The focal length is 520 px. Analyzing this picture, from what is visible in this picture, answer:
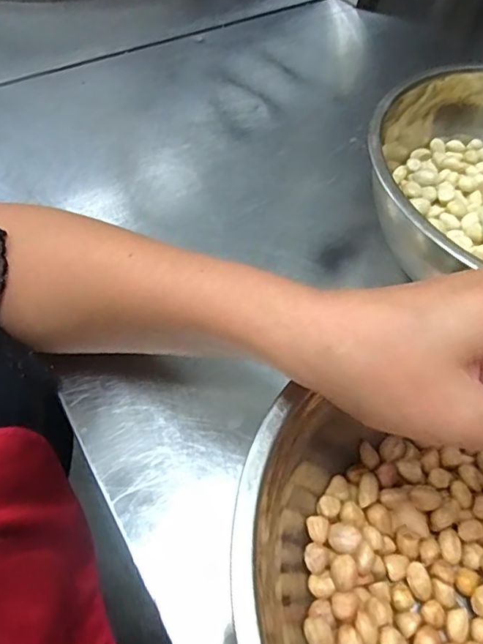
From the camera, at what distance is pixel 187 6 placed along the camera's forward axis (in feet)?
1.91

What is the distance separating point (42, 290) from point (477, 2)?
85.0cm

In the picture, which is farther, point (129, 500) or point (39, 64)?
point (39, 64)

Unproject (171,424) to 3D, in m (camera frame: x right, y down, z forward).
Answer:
(-0.041, 0.057, 0.306)

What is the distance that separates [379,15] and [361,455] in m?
0.57

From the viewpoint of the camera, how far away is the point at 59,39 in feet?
1.72

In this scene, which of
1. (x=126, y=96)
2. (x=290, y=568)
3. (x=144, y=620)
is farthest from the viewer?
(x=144, y=620)

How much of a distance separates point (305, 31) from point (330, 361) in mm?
512

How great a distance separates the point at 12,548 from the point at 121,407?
1.022ft

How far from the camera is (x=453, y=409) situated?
0.620ft

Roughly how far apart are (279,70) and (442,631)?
18.94 inches

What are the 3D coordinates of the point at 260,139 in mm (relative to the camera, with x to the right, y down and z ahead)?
(16, -167, 458)

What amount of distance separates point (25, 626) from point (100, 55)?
1.850 feet

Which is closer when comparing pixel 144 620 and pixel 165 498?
pixel 165 498

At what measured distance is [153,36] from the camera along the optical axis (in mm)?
541

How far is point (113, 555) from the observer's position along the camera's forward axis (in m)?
1.00

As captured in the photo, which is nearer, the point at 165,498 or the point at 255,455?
the point at 255,455

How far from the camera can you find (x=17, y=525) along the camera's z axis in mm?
532

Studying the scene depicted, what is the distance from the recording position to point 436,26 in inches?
32.26

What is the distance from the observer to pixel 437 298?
0.644 ft

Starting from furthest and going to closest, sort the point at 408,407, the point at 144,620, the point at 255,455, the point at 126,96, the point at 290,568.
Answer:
the point at 144,620, the point at 126,96, the point at 290,568, the point at 255,455, the point at 408,407

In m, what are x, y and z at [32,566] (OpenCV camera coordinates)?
(-0.207, 0.236, 0.530)

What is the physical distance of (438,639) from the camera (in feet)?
0.84
